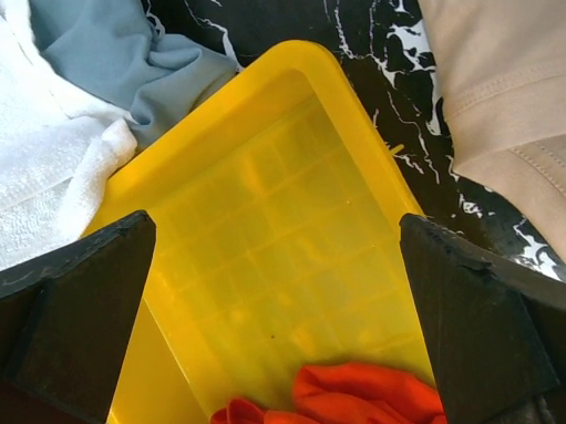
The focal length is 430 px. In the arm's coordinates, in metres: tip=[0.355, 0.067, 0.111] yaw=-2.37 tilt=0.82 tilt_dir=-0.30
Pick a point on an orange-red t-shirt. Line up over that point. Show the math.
Orange-red t-shirt: pixel (359, 399)
Going straight down, the gripper lands at: (361, 178)
Error right in the picture ≈ 0.010 m
Error up in the picture ≈ -0.120 m
Picture right, in the arm's axes = (cos(yaw), sin(yaw)) = (cos(-2.37), sin(-2.37)) = (-0.717, -0.697)
Picture up, in the arm's axes = (-sin(yaw), cos(yaw)) = (0.697, -0.717)
Move = error right × picture right + error up × picture up = 0.010 × (-0.717, -0.697) + (-0.120) × (0.697, -0.717) = (-0.091, 0.079) m
Target = tip + move = (0.355, 0.067) + (-0.091, 0.079) = (0.264, 0.146) m
Length of the move = √((-0.091)² + 0.079²) = 0.121 m
Lined up before moving (within 0.02 m)? 0.121 ≥ 0.02, so no
